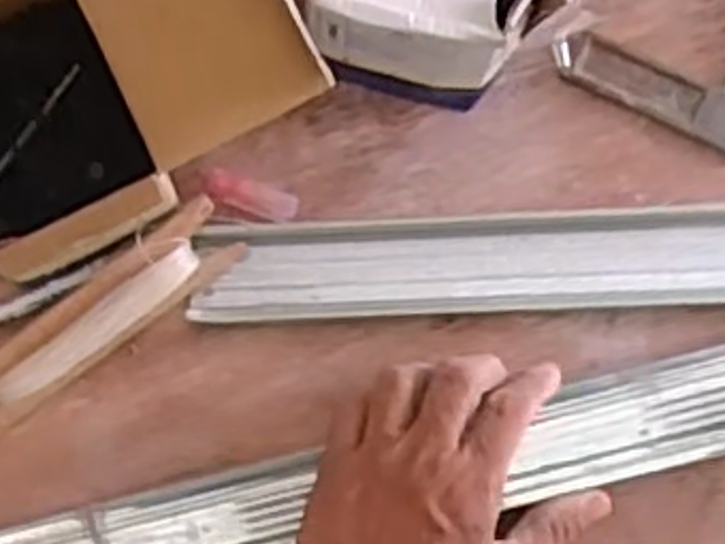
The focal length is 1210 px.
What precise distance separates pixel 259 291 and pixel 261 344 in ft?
0.088

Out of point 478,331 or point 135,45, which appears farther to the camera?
point 478,331

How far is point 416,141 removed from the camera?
62.6 centimetres

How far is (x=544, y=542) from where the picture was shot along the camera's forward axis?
57.2cm

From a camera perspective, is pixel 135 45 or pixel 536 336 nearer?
pixel 135 45

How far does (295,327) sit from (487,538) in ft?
0.474

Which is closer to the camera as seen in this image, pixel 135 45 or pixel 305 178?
pixel 135 45

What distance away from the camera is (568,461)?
1.928ft

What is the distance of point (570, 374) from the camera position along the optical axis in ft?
1.976

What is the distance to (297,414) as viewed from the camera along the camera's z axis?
0.605 meters

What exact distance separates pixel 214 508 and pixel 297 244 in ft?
0.456

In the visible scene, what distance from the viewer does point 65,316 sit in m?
0.571

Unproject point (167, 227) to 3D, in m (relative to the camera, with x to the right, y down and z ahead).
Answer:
(-0.094, -0.022, 0.581)

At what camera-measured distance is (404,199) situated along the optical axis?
2.050 feet

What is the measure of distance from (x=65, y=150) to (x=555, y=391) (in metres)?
0.260

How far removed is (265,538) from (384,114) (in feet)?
0.728

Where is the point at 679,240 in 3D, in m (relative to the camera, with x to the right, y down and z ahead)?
(0.156, -0.016, 0.619)

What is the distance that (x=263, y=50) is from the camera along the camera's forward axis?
52.3cm

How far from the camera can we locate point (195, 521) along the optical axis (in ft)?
1.907

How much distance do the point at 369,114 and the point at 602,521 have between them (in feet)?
0.759

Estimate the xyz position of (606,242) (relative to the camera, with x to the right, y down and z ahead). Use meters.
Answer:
(0.121, -0.015, 0.622)
